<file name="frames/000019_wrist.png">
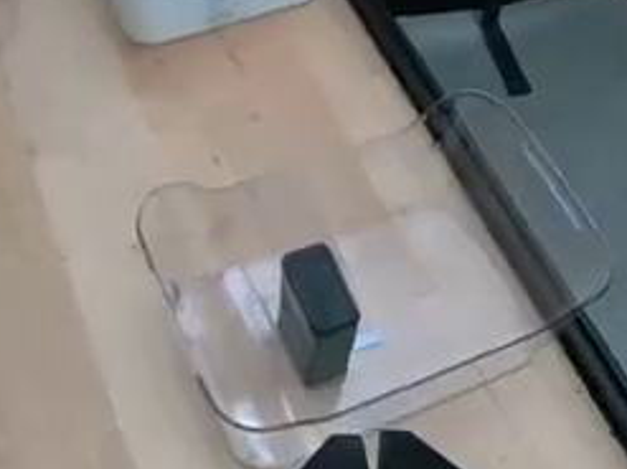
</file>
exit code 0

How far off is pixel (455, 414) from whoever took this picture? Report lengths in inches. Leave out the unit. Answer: 21.3
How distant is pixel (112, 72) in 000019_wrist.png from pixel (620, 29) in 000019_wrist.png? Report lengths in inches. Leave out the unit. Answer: 63.5
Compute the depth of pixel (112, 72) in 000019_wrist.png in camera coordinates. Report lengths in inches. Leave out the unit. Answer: 27.1
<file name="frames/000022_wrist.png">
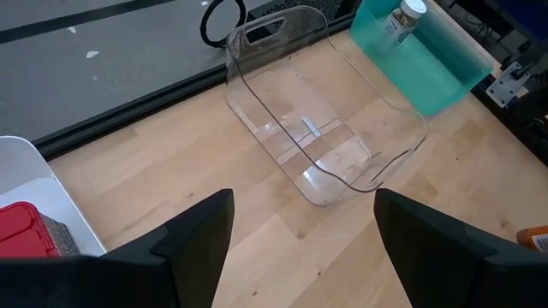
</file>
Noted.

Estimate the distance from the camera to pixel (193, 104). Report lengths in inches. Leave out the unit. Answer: 15.8
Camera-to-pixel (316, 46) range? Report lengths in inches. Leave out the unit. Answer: 20.8
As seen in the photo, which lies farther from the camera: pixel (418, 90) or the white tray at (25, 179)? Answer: pixel (418, 90)
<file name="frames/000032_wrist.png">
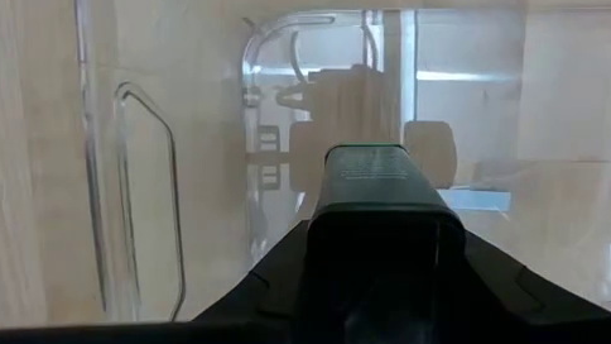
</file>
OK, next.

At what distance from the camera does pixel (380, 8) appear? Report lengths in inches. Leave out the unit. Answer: 7.2
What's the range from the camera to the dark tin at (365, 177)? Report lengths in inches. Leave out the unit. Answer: 4.1
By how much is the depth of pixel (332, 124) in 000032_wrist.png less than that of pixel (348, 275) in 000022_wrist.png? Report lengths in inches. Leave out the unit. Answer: 6.7
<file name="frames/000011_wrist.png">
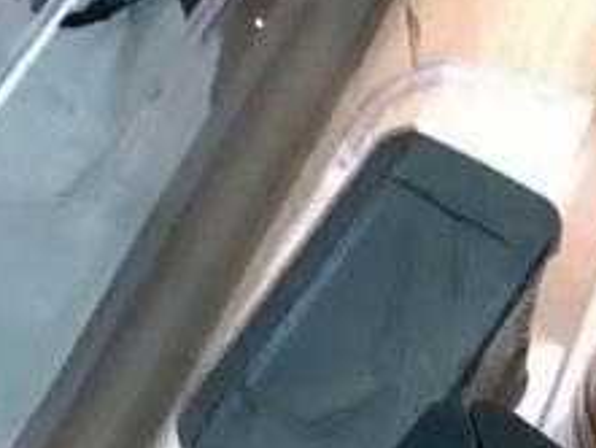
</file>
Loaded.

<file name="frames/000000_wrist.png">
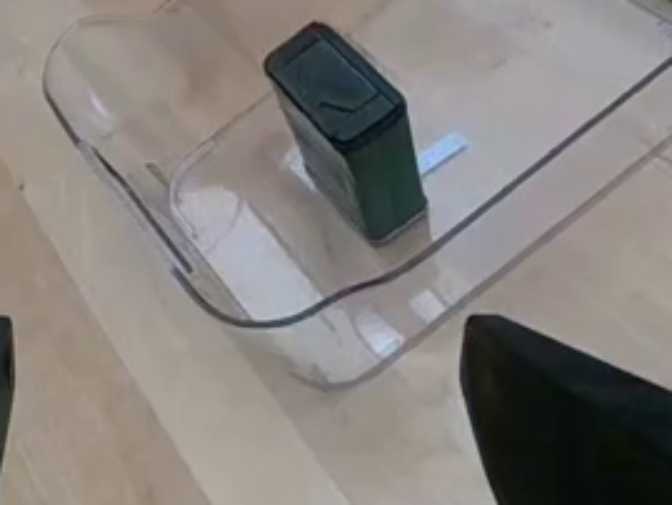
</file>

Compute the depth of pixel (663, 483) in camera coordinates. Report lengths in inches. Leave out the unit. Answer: 3.1
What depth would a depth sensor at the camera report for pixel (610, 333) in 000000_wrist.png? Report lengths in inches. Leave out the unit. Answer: 13.5
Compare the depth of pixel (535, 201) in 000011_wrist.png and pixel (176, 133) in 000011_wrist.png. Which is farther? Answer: pixel (176, 133) in 000011_wrist.png
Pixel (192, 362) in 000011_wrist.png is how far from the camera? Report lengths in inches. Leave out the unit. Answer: 7.9
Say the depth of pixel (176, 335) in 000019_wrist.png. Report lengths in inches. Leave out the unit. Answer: 22.0
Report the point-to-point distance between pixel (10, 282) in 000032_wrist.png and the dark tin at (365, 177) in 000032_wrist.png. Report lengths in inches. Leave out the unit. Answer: 8.1
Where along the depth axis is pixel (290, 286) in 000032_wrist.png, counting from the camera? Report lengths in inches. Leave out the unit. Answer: 2.7
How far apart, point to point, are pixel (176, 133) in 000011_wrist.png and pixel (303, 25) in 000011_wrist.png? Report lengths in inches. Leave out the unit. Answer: 1.7
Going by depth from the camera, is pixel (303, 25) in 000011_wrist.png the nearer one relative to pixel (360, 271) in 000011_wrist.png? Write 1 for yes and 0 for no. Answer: 0
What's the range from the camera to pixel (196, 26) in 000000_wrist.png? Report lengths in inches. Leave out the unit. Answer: 17.7
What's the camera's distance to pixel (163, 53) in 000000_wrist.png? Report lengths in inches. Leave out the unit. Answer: 17.6
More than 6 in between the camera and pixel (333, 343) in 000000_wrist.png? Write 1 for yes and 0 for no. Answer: 1
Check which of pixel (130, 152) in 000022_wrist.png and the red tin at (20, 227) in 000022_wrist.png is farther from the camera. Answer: pixel (130, 152) in 000022_wrist.png
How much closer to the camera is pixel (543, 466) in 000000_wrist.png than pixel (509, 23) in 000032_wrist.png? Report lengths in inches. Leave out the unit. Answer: 3.3
